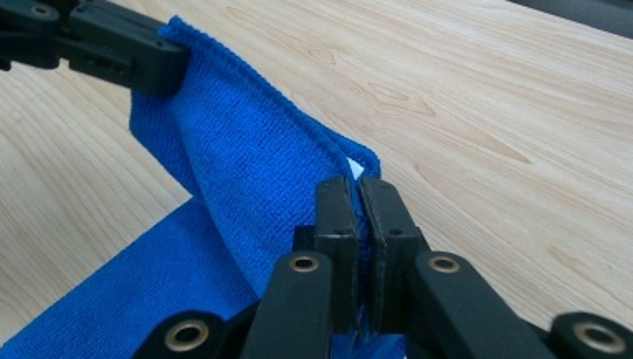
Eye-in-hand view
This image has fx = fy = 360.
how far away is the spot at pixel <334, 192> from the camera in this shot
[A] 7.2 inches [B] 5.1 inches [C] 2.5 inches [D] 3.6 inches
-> D
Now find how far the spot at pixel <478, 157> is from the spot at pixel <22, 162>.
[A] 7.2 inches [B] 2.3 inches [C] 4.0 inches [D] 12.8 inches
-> D
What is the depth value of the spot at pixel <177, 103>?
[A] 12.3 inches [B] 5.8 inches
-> B
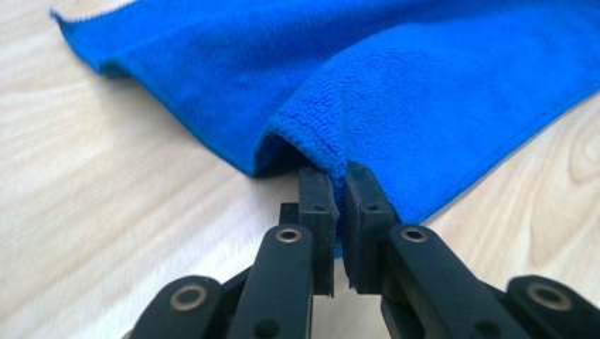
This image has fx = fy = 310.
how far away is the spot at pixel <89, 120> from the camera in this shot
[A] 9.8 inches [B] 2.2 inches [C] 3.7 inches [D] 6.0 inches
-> D
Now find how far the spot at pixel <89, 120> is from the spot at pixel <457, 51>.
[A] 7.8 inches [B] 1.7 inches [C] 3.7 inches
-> A
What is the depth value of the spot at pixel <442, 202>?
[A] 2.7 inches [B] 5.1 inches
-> B
